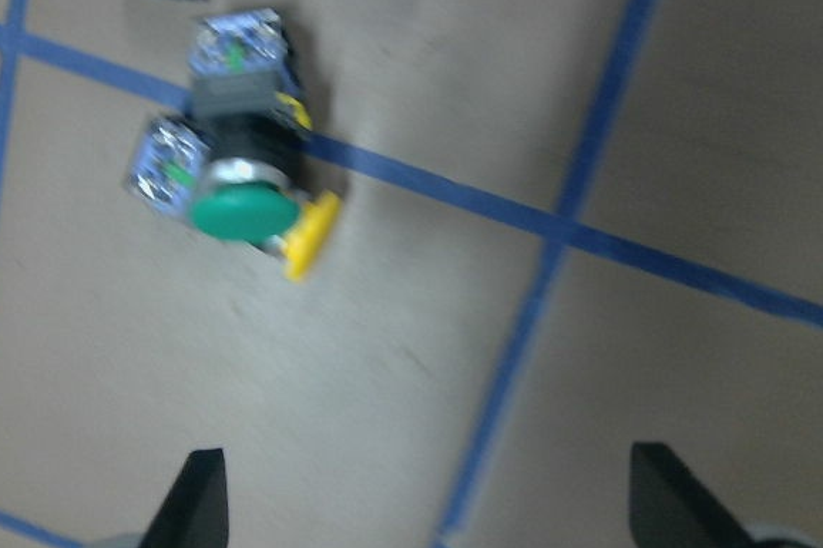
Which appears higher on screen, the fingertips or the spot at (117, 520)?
the fingertips

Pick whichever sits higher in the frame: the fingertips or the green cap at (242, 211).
the green cap at (242, 211)

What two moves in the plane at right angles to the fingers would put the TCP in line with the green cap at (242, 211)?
left: 6.3cm, up: 5.2cm

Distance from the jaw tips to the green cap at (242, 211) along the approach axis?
10.0cm

